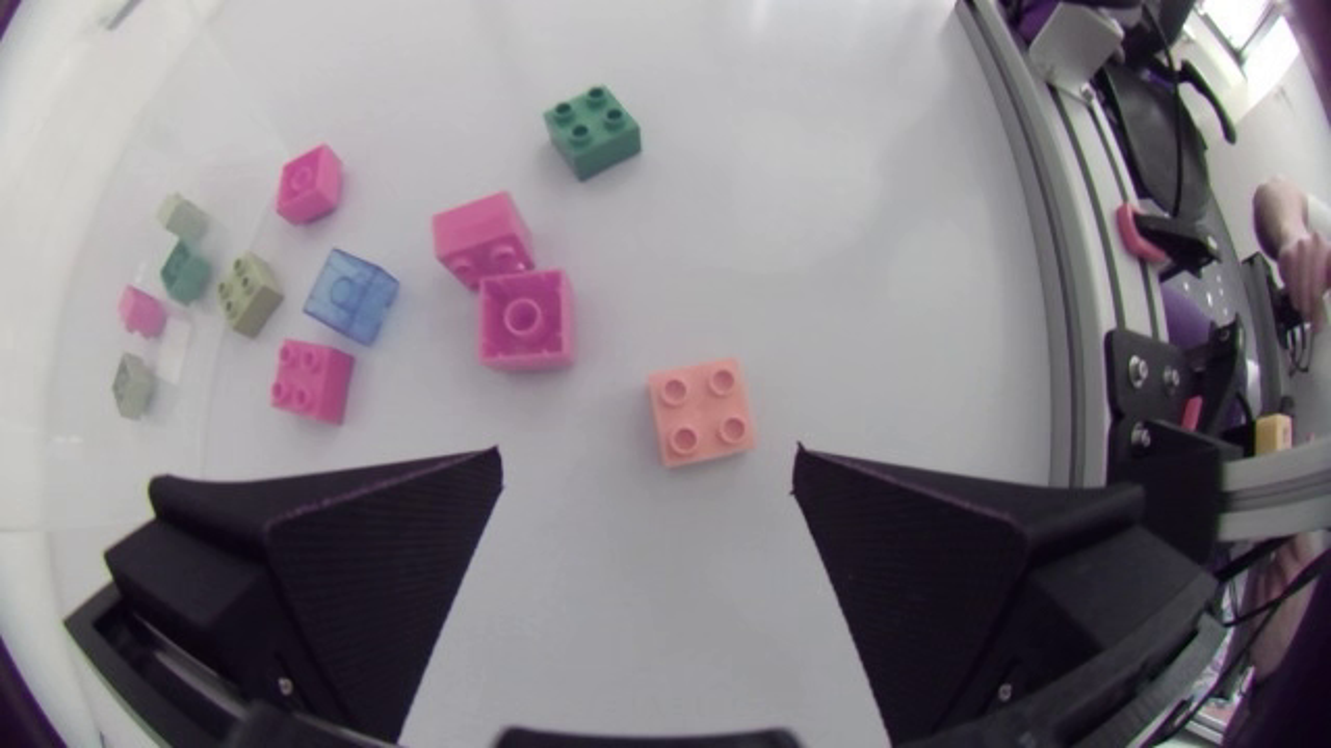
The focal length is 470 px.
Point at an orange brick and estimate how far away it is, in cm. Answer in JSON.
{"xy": [701, 412], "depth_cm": 15.2}
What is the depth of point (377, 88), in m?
0.22
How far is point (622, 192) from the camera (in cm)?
19.6
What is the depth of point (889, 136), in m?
0.20
